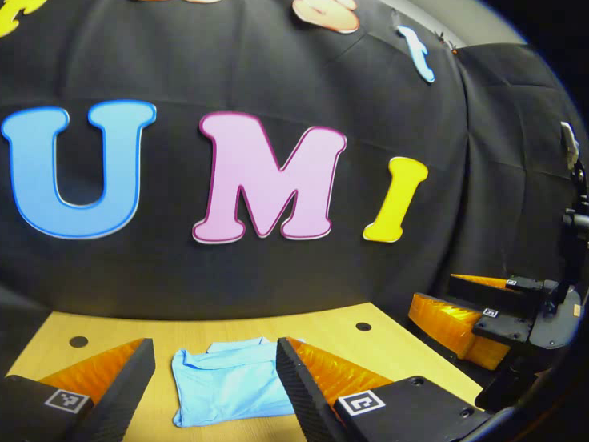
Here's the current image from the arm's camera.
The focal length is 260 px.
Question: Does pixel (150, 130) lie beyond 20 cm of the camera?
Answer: Yep

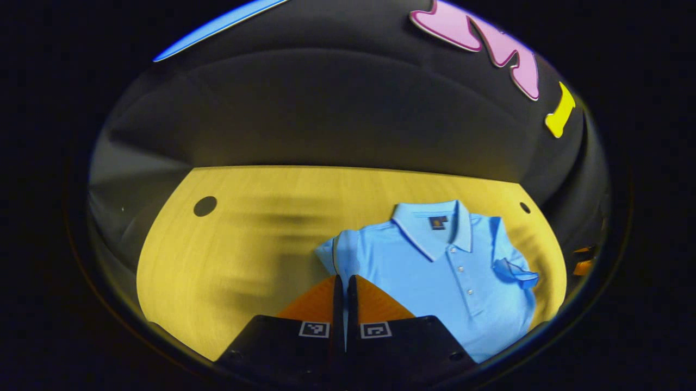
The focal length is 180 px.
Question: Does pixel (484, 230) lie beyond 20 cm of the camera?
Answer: Yep

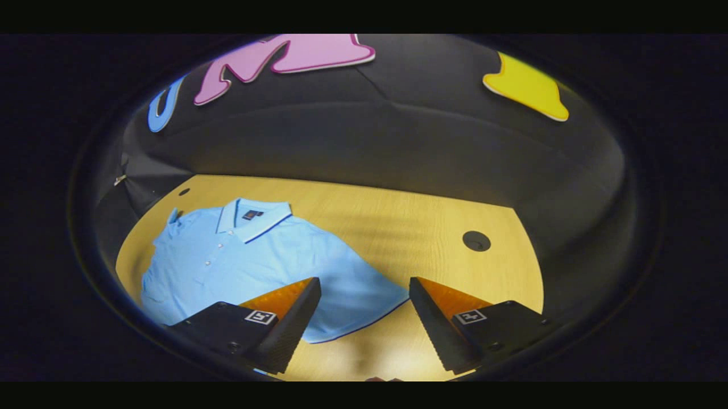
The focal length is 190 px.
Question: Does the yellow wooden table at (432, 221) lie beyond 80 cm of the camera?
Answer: Nope

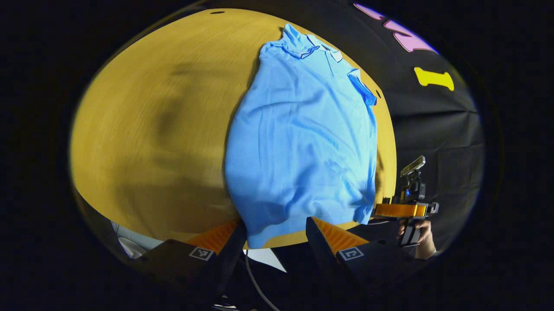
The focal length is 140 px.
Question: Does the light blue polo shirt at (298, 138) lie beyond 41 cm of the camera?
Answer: Nope

